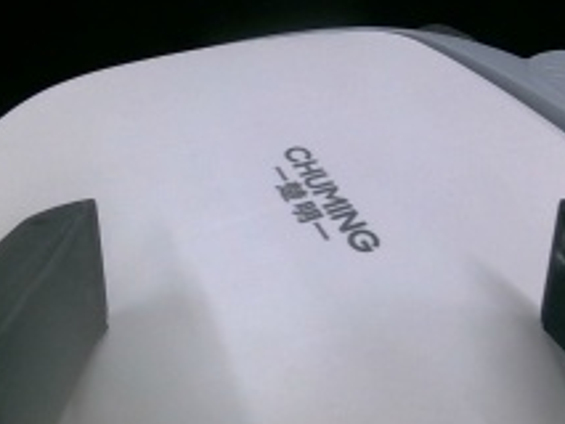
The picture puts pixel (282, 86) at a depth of 18 centimetres.
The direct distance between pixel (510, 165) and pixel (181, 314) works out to 9 centimetres.
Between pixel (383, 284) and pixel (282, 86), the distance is 9 centimetres.
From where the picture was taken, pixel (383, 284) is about 11 centimetres away.
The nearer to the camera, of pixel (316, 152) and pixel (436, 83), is pixel (316, 152).
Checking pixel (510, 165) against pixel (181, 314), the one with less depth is pixel (181, 314).
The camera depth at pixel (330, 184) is 14 centimetres.
